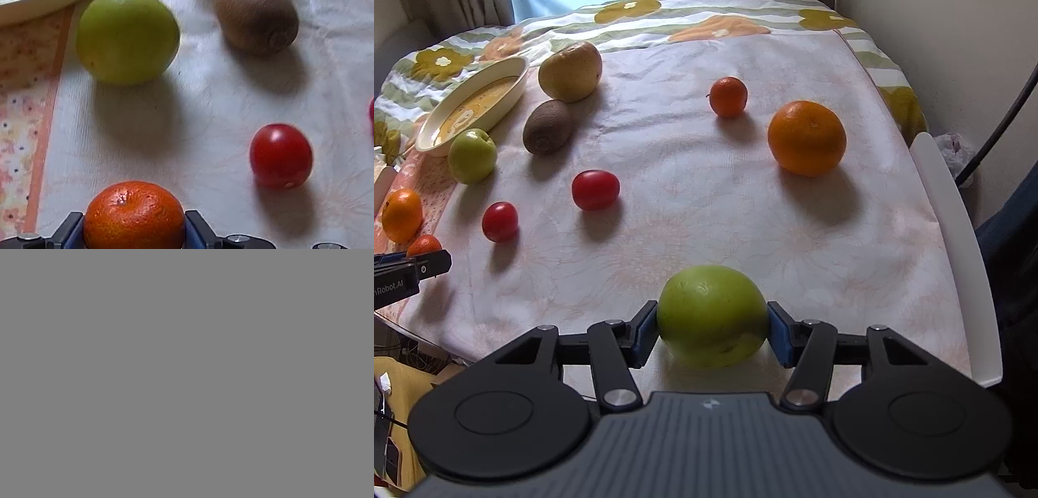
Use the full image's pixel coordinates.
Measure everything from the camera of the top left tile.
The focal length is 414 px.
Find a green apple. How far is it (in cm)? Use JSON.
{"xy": [127, 34], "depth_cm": 20.8}
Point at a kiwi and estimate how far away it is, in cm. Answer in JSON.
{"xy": [256, 13], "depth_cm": 23.4}
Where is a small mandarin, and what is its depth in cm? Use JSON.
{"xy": [135, 230], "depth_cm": 13.0}
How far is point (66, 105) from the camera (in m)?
0.231
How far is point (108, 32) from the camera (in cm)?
20.8
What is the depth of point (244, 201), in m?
0.194
